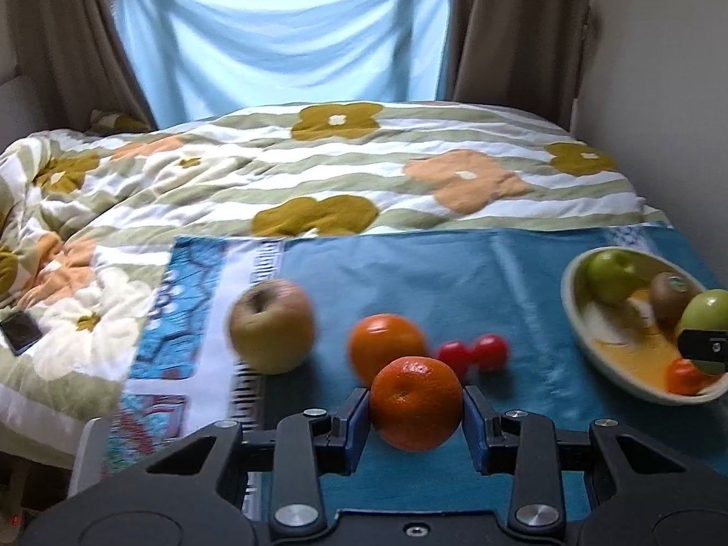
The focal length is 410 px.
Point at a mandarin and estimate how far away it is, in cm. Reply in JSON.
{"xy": [416, 396], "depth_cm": 13.4}
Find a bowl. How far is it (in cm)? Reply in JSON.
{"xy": [623, 342], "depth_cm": 35.7}
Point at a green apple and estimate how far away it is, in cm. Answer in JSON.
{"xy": [614, 277], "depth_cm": 36.1}
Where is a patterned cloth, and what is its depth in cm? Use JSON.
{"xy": [85, 216], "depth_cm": 75.4}
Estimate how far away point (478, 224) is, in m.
0.835
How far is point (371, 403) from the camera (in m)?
0.140
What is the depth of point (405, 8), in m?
1.271
